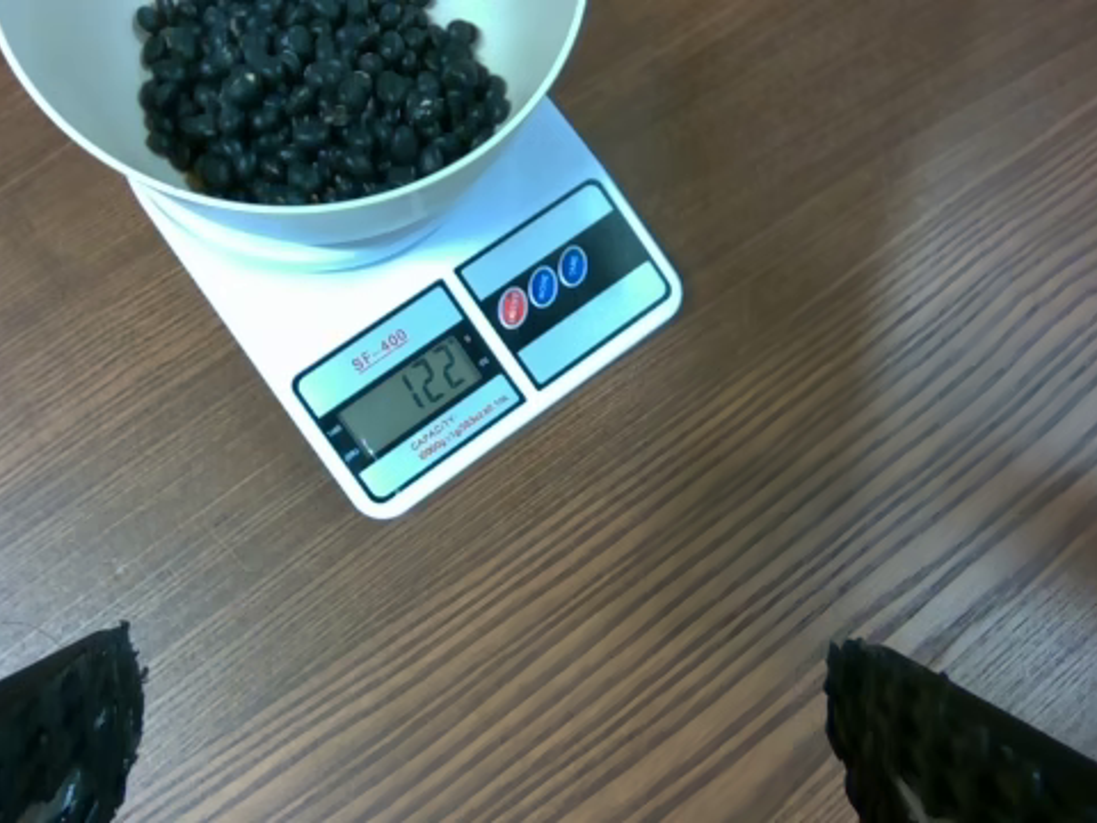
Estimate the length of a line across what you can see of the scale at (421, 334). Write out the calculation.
Actual size ≈ 14.9 cm
Opposite edges: (253, 361), (575, 135)
Apparent size = √((575 − 253)² + (361 − 135)²) = 393 px
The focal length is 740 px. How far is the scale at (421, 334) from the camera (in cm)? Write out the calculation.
Depth = focal length × actual size ÷ apparent size = 740 × 14.9 ÷ 393 = 28.1 cm
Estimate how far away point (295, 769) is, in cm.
26.6
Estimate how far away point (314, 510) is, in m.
0.280
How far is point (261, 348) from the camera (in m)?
0.266
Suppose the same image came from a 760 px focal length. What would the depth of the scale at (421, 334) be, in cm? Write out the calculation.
Depth = focal length × actual size ÷ apparent size = 760 × 14.9 ÷ 393 = 28.8 cm
